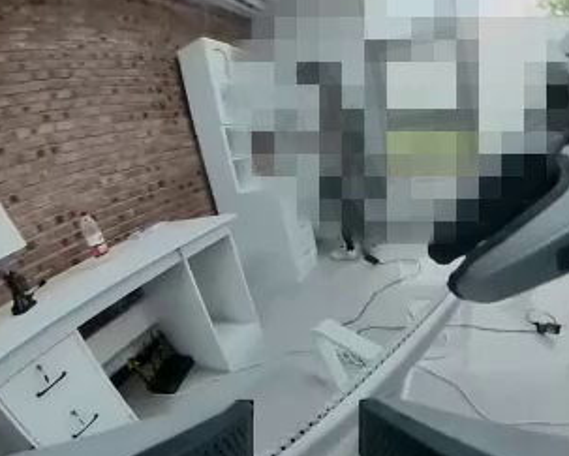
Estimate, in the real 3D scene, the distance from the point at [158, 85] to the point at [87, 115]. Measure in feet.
Roughly 2.0 feet.

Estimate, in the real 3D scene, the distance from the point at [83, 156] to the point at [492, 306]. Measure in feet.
Roughly 7.9 feet.

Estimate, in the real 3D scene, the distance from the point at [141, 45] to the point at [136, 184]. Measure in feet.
Roughly 3.2 feet.

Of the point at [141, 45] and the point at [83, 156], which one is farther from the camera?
The point at [141, 45].

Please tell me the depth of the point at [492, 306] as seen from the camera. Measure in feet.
Roughly 4.2 feet.

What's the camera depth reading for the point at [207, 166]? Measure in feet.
Roughly 7.1 feet.

